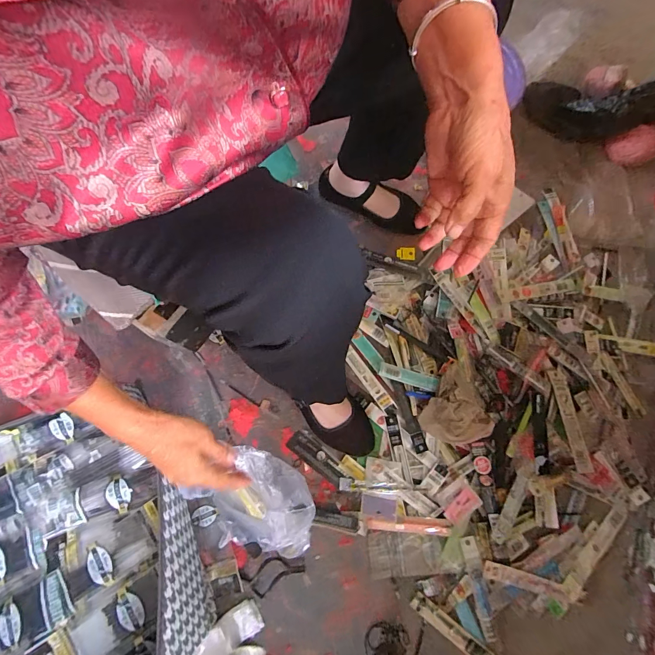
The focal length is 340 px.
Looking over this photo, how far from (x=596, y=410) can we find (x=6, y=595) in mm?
981

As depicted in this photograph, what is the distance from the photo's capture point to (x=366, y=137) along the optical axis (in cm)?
58.6

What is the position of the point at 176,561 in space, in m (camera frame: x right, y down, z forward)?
(-0.193, 0.298, 0.429)

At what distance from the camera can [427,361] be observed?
64.1cm

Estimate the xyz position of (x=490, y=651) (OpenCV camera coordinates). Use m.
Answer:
(0.259, 0.513, 0.532)

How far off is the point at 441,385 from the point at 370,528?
0.270m

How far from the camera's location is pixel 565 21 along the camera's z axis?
754mm

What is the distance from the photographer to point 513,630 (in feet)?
2.272

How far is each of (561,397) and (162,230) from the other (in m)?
0.694

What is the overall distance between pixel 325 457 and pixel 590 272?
0.670 metres

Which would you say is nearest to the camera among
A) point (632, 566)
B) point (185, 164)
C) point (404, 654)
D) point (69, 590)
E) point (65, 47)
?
point (65, 47)

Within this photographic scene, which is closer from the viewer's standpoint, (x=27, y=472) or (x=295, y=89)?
(x=295, y=89)

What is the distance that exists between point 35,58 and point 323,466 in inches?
23.29

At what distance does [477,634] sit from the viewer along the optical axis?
54.1 centimetres

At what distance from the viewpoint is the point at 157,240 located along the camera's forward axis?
221 mm

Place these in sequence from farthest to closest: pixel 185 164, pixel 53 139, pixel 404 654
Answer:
pixel 404 654, pixel 185 164, pixel 53 139

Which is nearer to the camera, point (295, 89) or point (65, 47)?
point (65, 47)

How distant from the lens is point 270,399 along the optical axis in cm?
61.8

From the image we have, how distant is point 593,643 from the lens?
598mm

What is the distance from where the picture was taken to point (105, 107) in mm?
143

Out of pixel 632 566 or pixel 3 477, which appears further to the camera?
pixel 632 566

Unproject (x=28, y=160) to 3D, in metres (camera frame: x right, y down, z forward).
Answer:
(-0.121, -0.068, 0.136)

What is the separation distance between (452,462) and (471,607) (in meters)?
0.224
